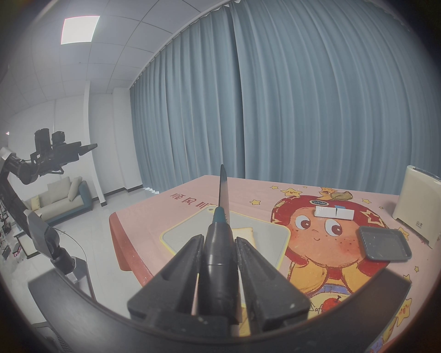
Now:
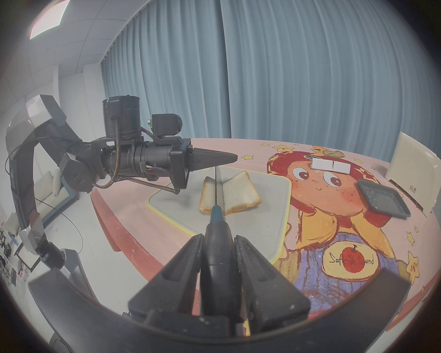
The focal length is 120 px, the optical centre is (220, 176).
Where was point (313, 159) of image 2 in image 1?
[318, 206]
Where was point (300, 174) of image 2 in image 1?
[302, 222]
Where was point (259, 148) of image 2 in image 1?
[268, 191]
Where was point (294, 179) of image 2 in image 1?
[295, 228]
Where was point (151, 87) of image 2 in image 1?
[174, 120]
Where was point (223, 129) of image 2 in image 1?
[237, 166]
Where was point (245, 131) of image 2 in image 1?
[259, 168]
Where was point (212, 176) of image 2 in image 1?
hidden
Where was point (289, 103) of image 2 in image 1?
[301, 141]
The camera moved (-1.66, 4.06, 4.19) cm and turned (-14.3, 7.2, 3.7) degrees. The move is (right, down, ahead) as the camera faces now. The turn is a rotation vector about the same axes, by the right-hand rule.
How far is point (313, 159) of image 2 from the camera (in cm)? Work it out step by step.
Match in image 1: (318, 206)
Lens distortion: too large to triangulate
Depth by eye: about 26.4 cm
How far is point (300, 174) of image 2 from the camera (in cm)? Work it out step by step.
Match in image 1: (302, 222)
Lens distortion: too large to triangulate
Depth by eye: about 25.8 cm
